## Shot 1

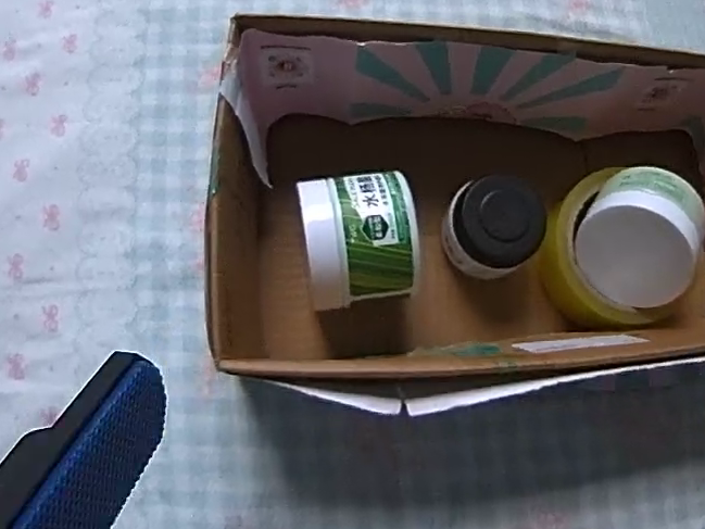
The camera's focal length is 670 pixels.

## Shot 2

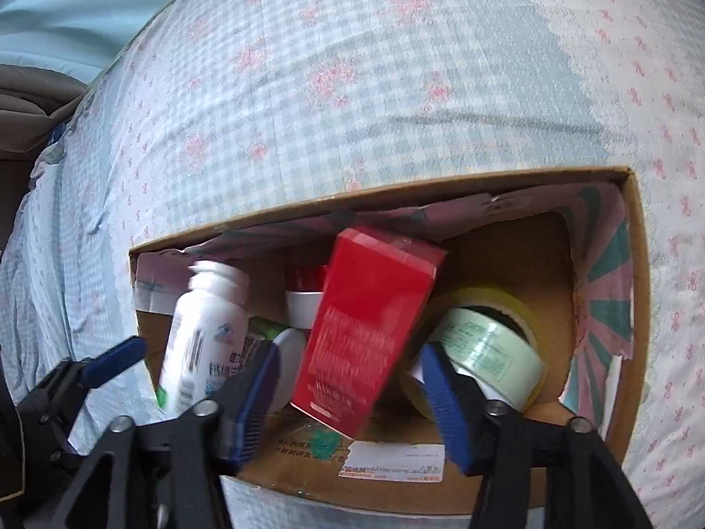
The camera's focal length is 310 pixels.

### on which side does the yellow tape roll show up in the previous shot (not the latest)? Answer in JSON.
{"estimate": "right"}

